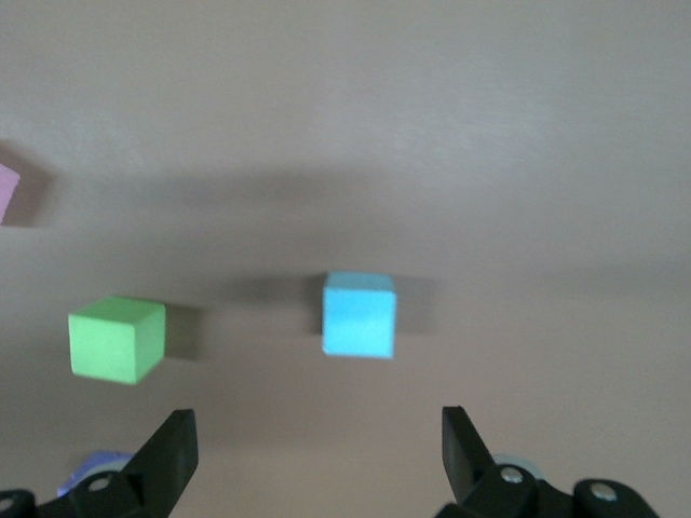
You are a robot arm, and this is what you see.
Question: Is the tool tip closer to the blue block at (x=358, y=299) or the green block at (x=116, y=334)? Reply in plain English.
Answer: Relative to the fingertips, the closer of the blue block at (x=358, y=299) and the green block at (x=116, y=334) is the blue block.

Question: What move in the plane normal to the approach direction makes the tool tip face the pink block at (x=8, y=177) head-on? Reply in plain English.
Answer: To line the gripper up with the pink block at (x=8, y=177), it should move 0.310 metres to the left and 0.111 metres up.

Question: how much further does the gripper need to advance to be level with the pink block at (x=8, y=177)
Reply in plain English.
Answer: Projected onto the approach axis, the distance from the fingertips to the pink block at (x=8, y=177) comes to 0.247 metres.

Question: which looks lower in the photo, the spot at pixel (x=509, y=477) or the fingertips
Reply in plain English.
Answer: In the photo, the spot at pixel (x=509, y=477) appears lower than the fingertips.

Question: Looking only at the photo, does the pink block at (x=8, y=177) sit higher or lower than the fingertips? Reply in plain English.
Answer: In the photo, the pink block at (x=8, y=177) appears higher than the fingertips.

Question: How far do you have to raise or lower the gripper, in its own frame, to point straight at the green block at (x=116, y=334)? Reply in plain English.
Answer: For the arm to point straight at the green block at (x=116, y=334), its up/down shift in the end effector's frame is 0.030 metres down.

